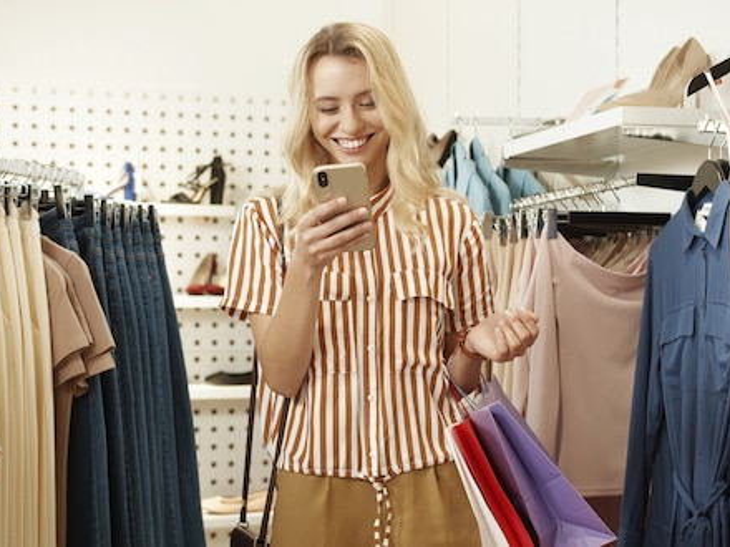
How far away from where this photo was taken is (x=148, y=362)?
2.78 metres

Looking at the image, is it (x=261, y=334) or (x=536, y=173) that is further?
(x=536, y=173)

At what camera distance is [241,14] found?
5379 millimetres

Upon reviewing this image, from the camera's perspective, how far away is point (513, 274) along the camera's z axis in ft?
9.45

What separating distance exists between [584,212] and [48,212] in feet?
3.95

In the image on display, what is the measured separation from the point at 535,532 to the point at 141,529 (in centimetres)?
119

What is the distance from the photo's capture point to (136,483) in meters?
2.52

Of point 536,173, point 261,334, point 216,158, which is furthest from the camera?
point 216,158

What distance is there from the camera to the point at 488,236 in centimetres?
310

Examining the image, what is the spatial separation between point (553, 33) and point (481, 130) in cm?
93

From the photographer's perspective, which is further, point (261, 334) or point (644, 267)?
point (644, 267)

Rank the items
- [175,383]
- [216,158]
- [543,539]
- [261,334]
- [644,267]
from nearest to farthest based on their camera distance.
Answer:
[543,539], [261,334], [644,267], [175,383], [216,158]

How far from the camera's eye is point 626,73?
3.16 m

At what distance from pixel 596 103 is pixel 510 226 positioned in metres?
0.42

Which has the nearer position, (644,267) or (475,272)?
(475,272)

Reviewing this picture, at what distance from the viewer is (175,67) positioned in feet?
17.4

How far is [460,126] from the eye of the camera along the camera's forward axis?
4489 millimetres

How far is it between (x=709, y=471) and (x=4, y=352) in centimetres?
127

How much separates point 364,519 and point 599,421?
99 centimetres

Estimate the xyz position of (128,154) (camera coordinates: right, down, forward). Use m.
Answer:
(-1.09, -0.55, 5.18)

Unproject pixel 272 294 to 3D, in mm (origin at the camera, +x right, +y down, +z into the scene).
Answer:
(-150, 34, 1819)

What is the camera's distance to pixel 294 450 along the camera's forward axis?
5.96ft

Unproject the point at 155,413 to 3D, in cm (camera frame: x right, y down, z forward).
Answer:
(-53, 35, 283)
